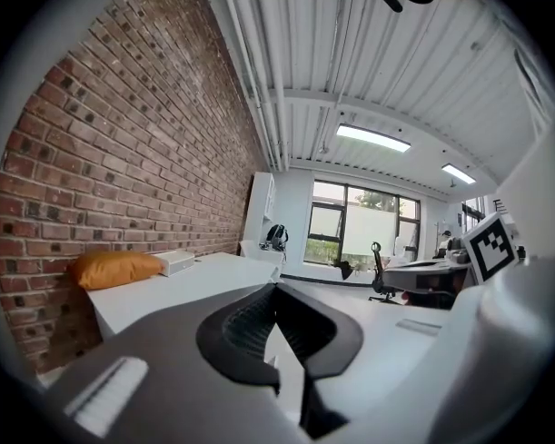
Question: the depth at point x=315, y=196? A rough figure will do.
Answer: 3.5 meters

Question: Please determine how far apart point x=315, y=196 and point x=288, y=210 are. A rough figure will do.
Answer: 0.9 meters

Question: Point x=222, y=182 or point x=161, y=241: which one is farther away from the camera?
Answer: point x=222, y=182

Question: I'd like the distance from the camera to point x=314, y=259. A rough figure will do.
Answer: 3.3 meters

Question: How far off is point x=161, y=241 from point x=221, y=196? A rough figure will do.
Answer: 0.7 meters

